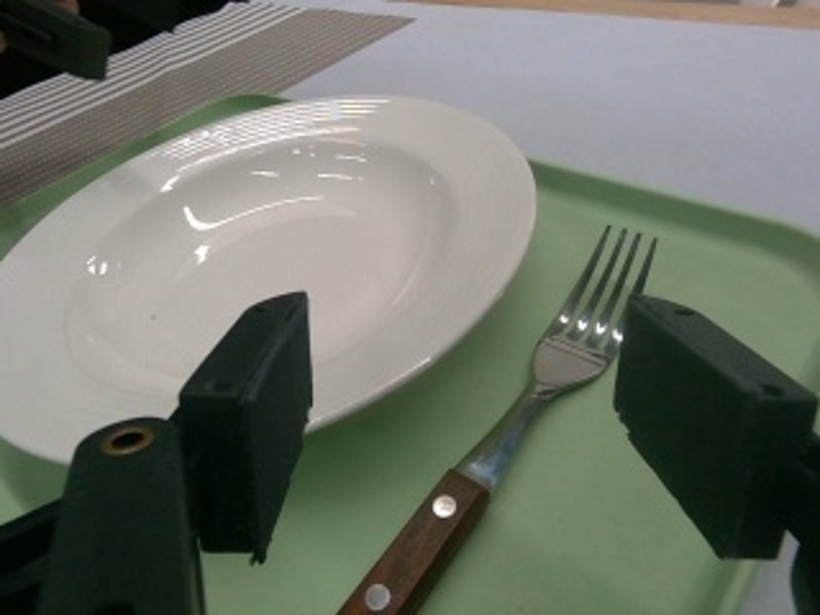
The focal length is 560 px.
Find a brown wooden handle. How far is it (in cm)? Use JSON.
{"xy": [393, 588], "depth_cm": 13.5}
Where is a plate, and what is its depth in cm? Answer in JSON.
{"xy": [349, 198], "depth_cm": 26.3}
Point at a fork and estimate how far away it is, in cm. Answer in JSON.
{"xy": [580, 344], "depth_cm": 18.9}
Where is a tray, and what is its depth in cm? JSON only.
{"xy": [585, 531], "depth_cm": 14.7}
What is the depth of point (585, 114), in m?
0.31
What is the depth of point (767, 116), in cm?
27.8
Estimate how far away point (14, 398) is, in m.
0.17
